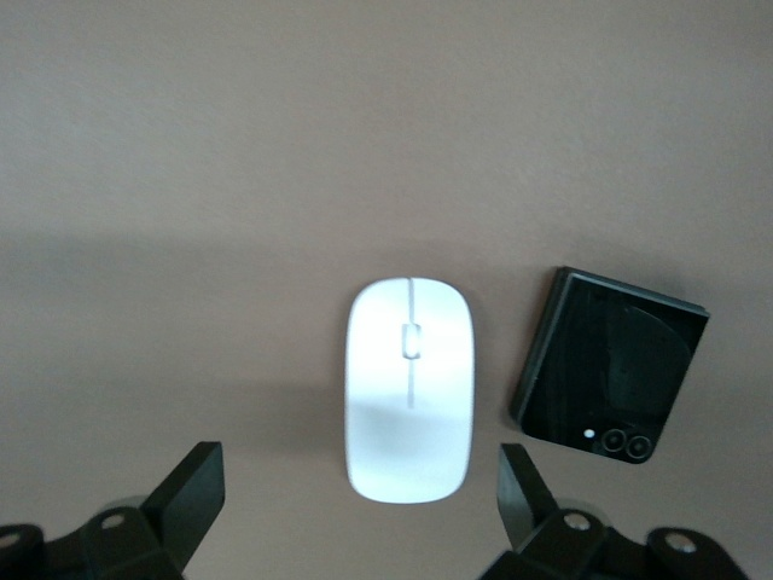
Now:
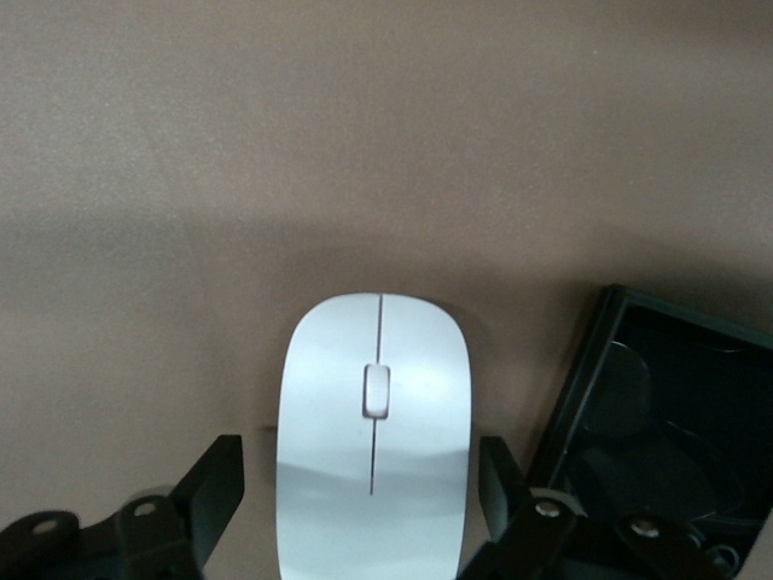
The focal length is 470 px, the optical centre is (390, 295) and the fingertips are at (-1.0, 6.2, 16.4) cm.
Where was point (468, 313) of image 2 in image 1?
[468, 290]
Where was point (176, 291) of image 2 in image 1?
[254, 282]
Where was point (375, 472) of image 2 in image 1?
[412, 394]
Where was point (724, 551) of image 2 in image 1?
[641, 439]
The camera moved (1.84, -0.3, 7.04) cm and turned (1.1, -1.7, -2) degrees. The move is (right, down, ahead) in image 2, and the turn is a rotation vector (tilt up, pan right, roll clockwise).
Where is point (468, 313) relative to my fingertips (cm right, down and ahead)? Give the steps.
In image 1: (468, 290)
Lens distortion: small, but there's too little parallax to triangulate reliably
Estimated depth ≈ 15.2 cm
Right of the camera = (x − centre x) × depth / focal length = (468 − 390) × 15.2 / 470 = 2.5 cm
Down from the camera = (y − centre y) × depth / focal length = (313 − 295) × 15.2 / 470 = 0.6 cm
Offset = (right, down, depth) − fingertips = (2.5, 0.6, 15.2) − (-1.0, 6.2, 16.4) = (3.5, -5.6, -1.2) cm
If I closed now, would that point be between the fingertips? no
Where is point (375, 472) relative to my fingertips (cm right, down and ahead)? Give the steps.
In image 1: (412, 394)
Lens distortion: small
Corrected for the turn = (412, 394) rotated by (-1.1, 1.7, 2) degrees = (422, 405)
Parallax in y = 405 − 472 = -67 px
Pixels from centre = 405 − 295 = 110 px
Depth = (focal length × move down − pixels from centre × move ahead) / parallax = (470 × (-0.3) − 110 × 7.04) / (-67) = (-141 − 774.4) / (-67) = -915.4 / (-67) = 13.7 cm
Right of the camera = (x − centre x) × depth / focal length = (375 − 390) × 13.7 / 470 = -0.4 cm
Down from the camera = (y − centre y) × depth / focal length = (472 − 295) × 13.7 / 470 = 5.2 cm
Offset = (right, down, depth) − fingertips = (-0.4, 5.2, 13.7) − (-1.0, 6.2, 16.4) = (0.6, -1.0, -2.7) cm
If I closed now, would that point be between the fingertips? maybe
